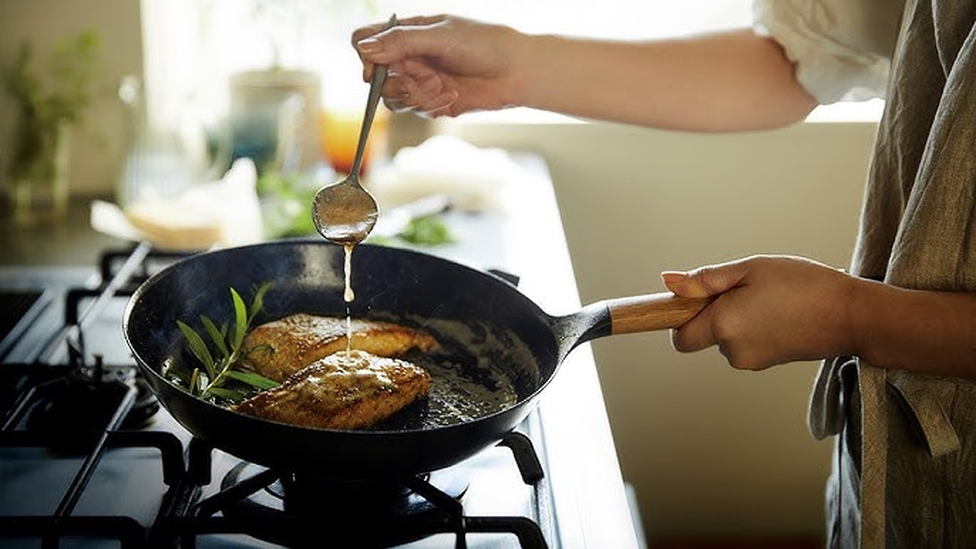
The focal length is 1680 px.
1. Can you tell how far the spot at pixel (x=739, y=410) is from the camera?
176.2 centimetres
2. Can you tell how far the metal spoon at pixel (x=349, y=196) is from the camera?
116.6 centimetres
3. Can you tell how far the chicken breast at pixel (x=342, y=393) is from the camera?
103.3 centimetres
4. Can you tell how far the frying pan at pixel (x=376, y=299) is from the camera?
120.7 centimetres
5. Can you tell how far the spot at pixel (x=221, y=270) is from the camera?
116.1 centimetres
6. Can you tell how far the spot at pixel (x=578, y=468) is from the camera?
105.2 centimetres
